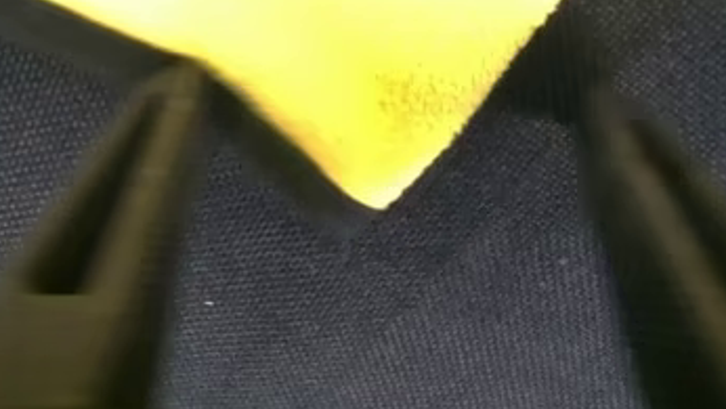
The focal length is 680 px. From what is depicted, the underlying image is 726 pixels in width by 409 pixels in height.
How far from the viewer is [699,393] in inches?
3.40

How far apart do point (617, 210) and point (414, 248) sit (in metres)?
0.047

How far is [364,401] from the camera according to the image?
16.9 centimetres

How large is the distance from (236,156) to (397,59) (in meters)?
0.039

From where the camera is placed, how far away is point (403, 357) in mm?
160

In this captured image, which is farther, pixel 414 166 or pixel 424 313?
pixel 424 313

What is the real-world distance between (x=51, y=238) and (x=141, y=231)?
0.47 inches

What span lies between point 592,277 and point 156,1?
10.3cm

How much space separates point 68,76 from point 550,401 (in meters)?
0.130

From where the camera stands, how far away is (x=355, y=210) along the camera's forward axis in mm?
139

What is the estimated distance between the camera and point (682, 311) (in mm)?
88

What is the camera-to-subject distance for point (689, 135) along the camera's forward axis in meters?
0.128

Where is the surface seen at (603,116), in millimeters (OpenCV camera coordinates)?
(40, -15, 114)

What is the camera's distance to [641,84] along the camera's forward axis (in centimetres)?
12.3

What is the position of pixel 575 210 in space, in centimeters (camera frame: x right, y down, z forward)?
(4.2, 0.1, 13.7)

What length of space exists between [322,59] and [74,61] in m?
0.047

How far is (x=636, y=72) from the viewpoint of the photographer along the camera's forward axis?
0.397 feet

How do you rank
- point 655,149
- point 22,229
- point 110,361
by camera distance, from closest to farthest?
point 110,361 → point 655,149 → point 22,229

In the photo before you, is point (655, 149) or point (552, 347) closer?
point (655, 149)

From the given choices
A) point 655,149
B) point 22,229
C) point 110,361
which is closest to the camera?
point 110,361

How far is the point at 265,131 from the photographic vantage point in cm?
12.9

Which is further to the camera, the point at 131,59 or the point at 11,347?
the point at 131,59

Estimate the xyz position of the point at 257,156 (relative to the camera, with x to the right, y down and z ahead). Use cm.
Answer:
(-2.1, -1.0, 13.3)
